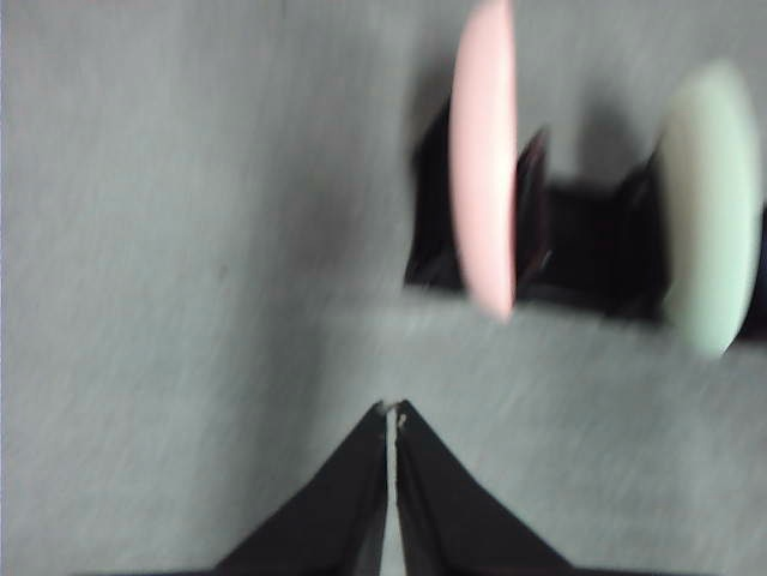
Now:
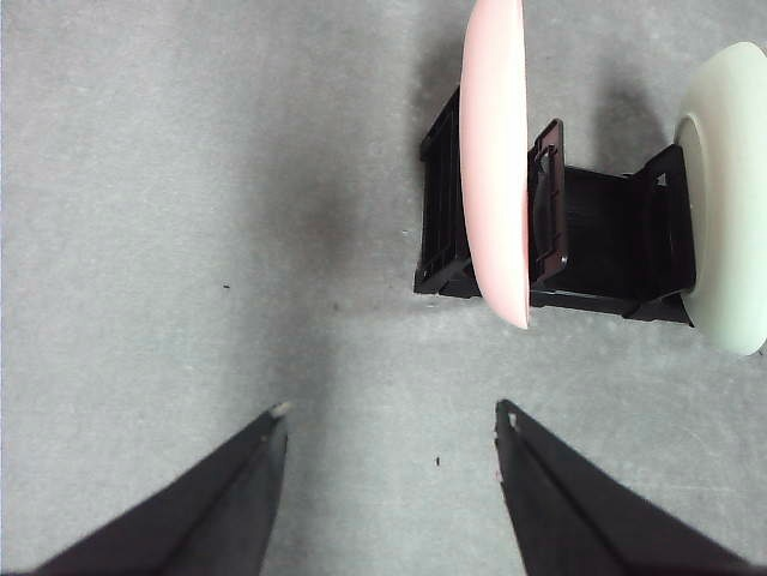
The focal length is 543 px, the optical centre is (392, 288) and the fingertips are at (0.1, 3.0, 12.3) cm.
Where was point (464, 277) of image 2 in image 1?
[452, 273]
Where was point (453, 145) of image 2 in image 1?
[444, 147]
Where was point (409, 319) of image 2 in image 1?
[399, 309]
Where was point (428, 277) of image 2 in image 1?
[418, 270]
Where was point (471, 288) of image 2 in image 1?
[459, 282]
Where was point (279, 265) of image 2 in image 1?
[275, 255]
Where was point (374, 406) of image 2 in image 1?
[363, 389]
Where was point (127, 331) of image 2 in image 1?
[125, 309]
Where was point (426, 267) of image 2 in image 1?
[416, 260]
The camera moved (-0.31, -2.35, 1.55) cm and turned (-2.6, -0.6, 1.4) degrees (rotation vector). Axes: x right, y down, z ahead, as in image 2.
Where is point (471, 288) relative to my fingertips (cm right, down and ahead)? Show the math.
In image 1: (459, 282)
Lens distortion: small
Without the rotation = (459, 282) rotated by (2.6, 0.6, -1.4) degrees = (464, 256)
Parallax in y = 256 - 288 = -32 px
Pixels from centre = 256 - 288 = -32 px
Depth = (focal length · move down - pixels from centre · move ahead) / parallax = (543 · (-2.35) - (-32) · 1.55) / (-32) = (-1276.05 - (-49.6)) / (-32) = -1226.45 / (-32) = 38.3 cm
Right of the camera = (x - centre x) · depth / focal length = (471 - 392) · 38.3 / 543 = 5.6 cm
Down from the camera = (y - centre y) · depth / focal length = (288 - 288) · 38.3 / 543 = 0.0 cm
From the fingertips = (right, down, depth) - fingertips = (5.6, 0.0, 38.3) - (0.1, 3.0, 12.3) = (5.5, -3.0, 26.0) cm
If I closed now, would that point be between the fingertips? no
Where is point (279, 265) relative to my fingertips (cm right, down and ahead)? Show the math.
In image 1: (275, 255)
Lens distortion: small
Without the rotation = (275, 255) rotated by (2.6, 0.6, -1.4) degrees = (279, 233)
Parallax in y = 233 - 265 = -32 px
Pixels from centre = 233 - 288 = -55 px
Depth = (focal length · move down - pixels from centre · move ahead) / parallax = (543 · (-2.35) - (-55) · 1.55) / (-32) = (-1276.05 - (-85.25)) / (-32) = -1190.8 / (-32) = 37.2 cm
Right of the camera = (x - centre x) · depth / focal length = (279 - 392) · 37.2 / 543 = -7.7 cm
Down from the camera = (y - centre y) · depth / focal length = (265 - 288) · 37.2 / 543 = -1.6 cm
From the fingertips = (right, down, depth) - fingertips = (-7.7, -1.6, 37.2) - (0.1, 3.0, 12.3) = (-7.8, -4.6, 24.9) cm
If I closed now, would that point be between the fingertips? no
